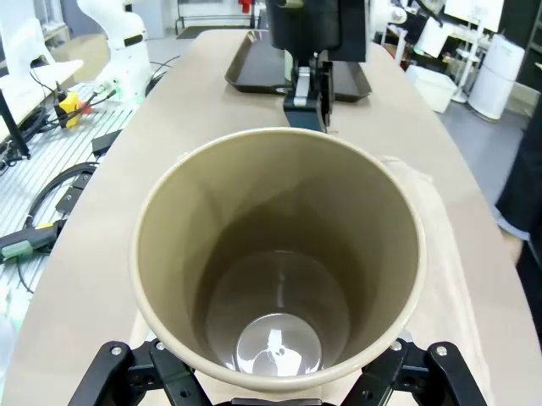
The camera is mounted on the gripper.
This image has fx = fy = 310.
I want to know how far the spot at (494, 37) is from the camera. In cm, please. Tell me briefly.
Approximately 196.9 centimeters.
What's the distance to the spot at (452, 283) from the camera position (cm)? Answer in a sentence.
It's 30.3 centimeters away.
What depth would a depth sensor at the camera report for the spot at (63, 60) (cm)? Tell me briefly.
About 202.7 centimeters.
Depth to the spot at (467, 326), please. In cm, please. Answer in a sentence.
The camera is 26.8 centimeters from the spot at (467, 326).
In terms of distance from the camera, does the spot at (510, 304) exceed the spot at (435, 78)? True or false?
false
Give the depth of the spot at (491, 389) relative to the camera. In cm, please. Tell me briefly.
21.7 centimeters.
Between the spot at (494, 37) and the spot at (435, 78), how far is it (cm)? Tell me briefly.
About 79.9 centimeters.
